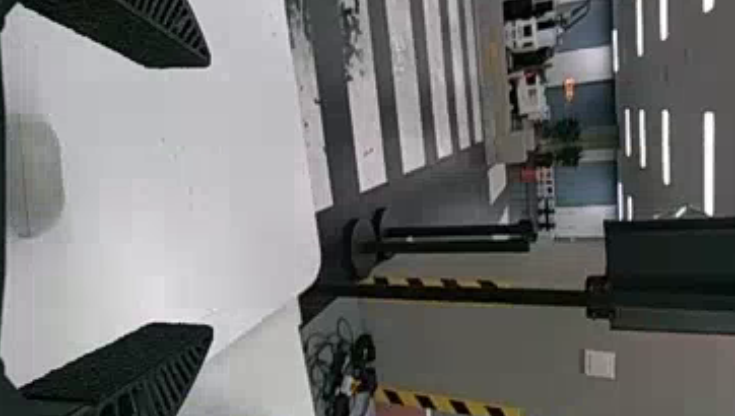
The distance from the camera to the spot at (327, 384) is 6.8 ft.
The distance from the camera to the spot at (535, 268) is 7.7 ft.
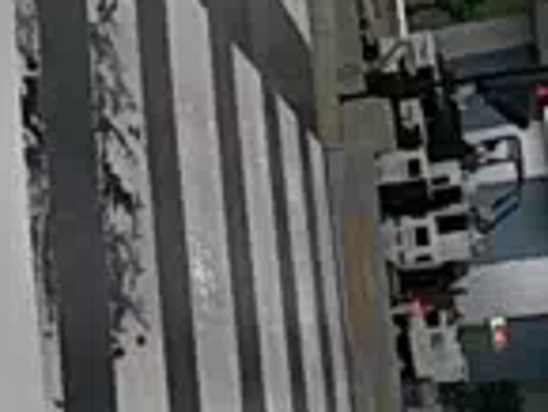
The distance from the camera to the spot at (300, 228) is 17.7 ft.
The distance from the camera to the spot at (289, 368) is 15.0 ft.
